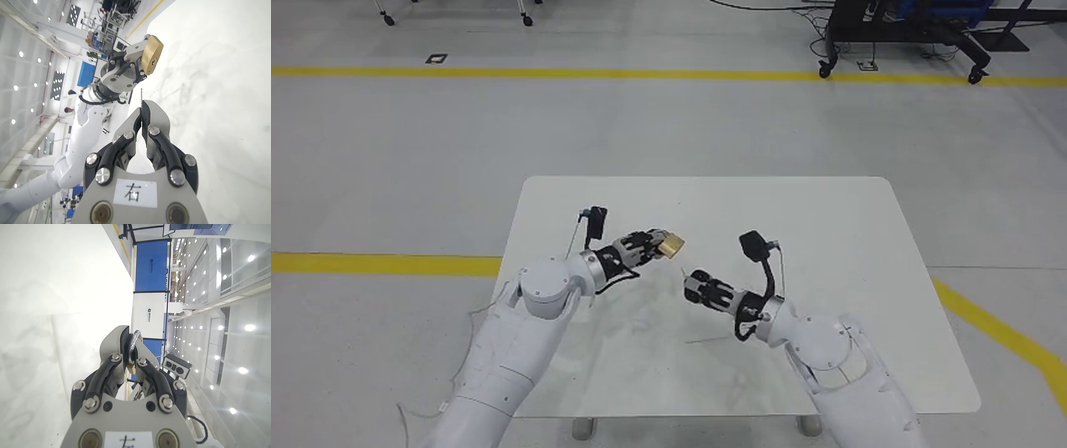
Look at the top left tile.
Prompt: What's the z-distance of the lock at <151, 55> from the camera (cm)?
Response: Approximately 16.0 centimeters.

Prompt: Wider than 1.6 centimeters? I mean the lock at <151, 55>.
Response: Yep.

